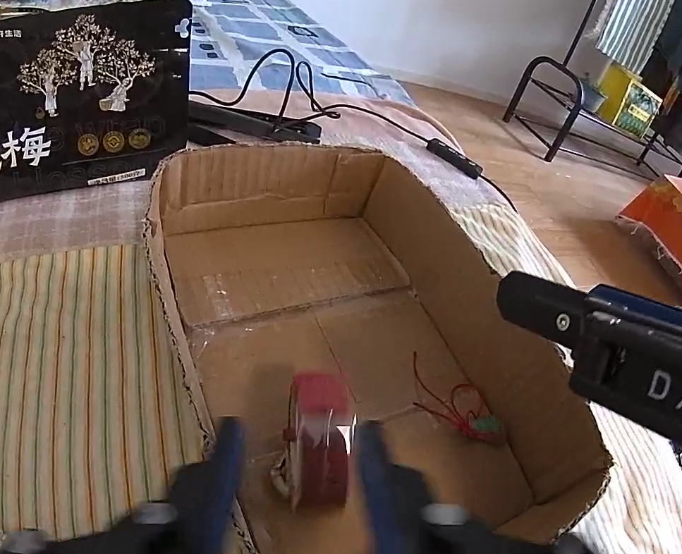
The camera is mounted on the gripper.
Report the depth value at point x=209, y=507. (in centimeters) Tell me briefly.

Roughly 7.5 centimetres from the viewpoint.

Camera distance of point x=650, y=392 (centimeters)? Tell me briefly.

7.7 centimetres.

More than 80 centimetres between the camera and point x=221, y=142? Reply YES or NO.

NO

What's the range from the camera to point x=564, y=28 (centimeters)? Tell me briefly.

It's about 173.8 centimetres away.

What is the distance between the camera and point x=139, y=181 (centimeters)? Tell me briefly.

It's roughly 31.5 centimetres from the lens.

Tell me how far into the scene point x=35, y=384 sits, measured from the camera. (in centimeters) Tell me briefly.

17.9 centimetres, roughly.

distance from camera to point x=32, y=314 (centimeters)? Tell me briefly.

About 20.5 centimetres from the camera.

